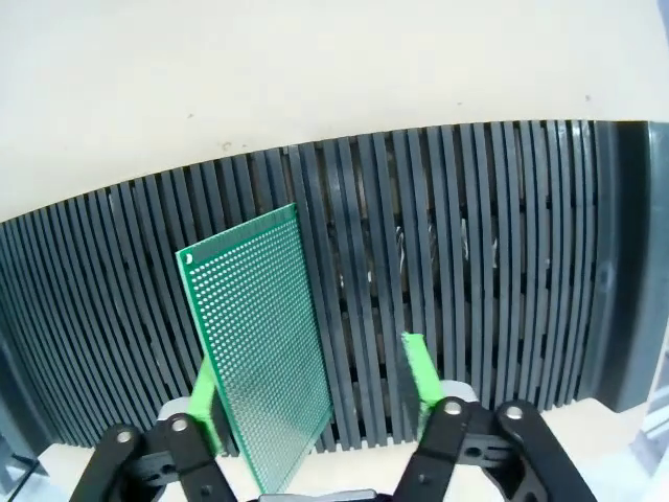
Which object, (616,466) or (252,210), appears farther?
(616,466)

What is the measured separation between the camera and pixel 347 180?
16.7 centimetres

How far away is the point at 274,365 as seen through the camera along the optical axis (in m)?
0.154

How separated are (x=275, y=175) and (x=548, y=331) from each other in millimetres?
167

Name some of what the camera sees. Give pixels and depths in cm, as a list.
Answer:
- long black ribbed rack (470, 263): 17.8 cm

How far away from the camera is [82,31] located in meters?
0.161

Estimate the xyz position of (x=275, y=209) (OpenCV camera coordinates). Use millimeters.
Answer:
(-29, -23, 174)

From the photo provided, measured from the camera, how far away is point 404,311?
18.7 centimetres

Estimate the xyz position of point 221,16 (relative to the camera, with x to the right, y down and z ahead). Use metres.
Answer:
(-0.061, -0.127, 0.163)

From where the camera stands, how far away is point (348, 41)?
167mm

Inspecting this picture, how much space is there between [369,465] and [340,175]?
19.4 cm

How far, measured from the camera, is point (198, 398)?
108 mm

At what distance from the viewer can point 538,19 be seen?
0.519 ft

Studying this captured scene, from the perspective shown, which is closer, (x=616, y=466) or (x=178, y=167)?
(x=178, y=167)

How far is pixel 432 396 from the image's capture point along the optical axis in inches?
3.99

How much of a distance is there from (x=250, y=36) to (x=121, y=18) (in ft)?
0.273

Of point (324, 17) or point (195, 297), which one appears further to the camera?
point (324, 17)

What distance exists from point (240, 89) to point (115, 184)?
8.1 cm
